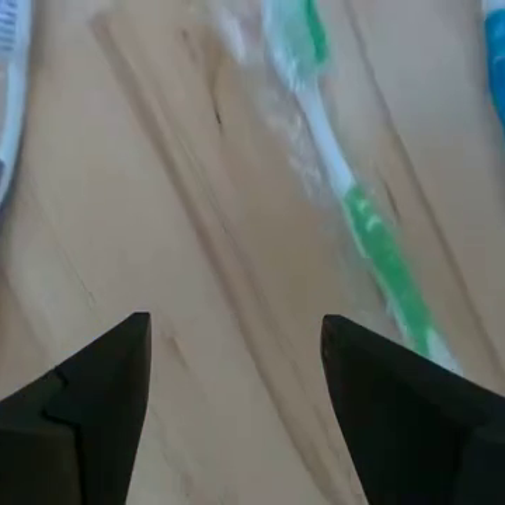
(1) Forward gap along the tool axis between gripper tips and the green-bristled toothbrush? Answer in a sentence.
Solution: That'd be 6 cm.
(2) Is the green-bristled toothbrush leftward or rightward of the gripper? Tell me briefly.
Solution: Easy: right.
